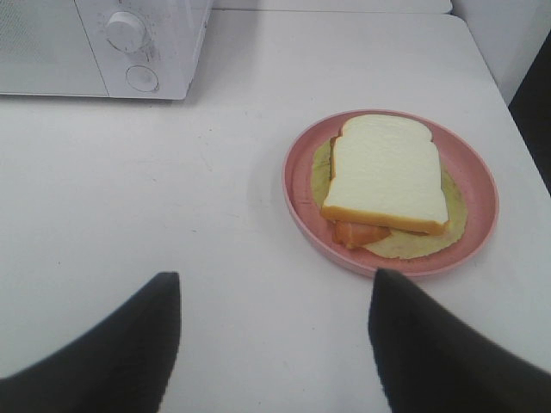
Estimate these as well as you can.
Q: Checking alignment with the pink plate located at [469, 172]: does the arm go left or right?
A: Right.
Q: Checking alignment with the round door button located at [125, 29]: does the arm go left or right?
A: Left.
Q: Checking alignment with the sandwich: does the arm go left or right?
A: Right.
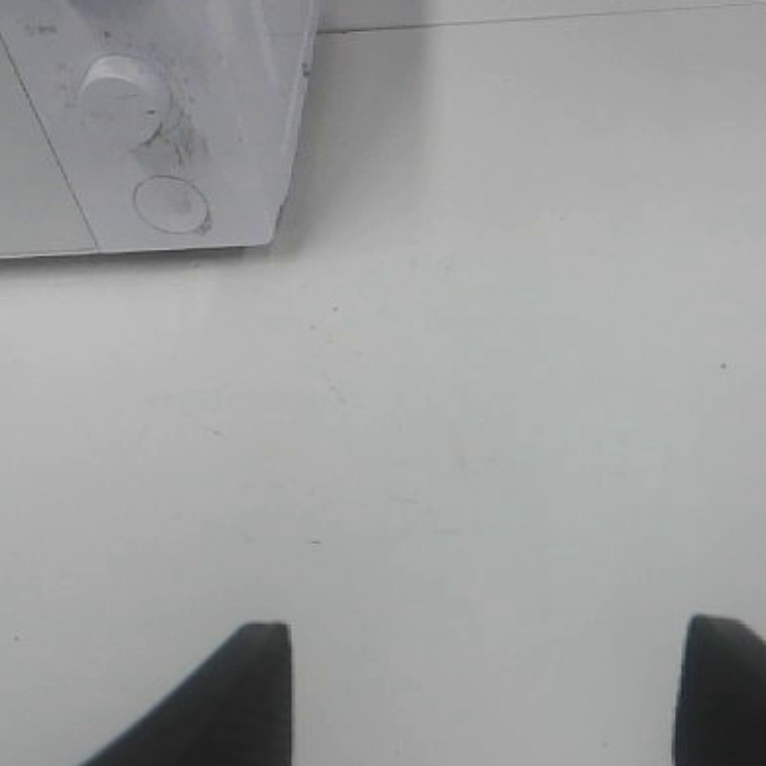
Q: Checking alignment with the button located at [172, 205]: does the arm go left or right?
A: Left.
